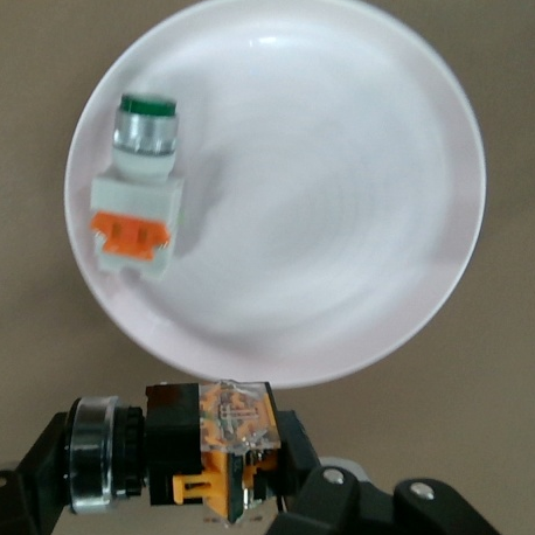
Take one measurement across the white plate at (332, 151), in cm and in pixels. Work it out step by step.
Actual size ≈ 18.1 cm
Opposite edges: (65, 187), (484, 187)
Apparent size = 484 − 65 = 419 px
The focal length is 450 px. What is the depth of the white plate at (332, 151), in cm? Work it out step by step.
Distance from the camera = focal length × actual size / apparent size = 450 × 18.1 / 419 = 19.4 cm
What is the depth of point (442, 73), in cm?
17.3
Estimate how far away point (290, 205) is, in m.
0.216
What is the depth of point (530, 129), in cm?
19.1
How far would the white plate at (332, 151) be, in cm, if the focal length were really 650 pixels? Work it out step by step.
Distance from the camera = focal length × actual size / apparent size = 650 × 18.1 / 419 = 28.1 cm
